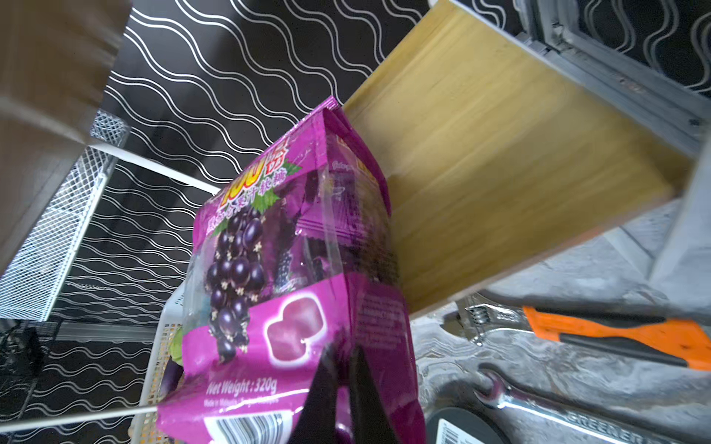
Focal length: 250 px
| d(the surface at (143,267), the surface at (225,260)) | 25.0 inches |
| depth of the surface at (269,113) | 14.9 inches |
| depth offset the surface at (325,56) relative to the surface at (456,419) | 4.4 inches |
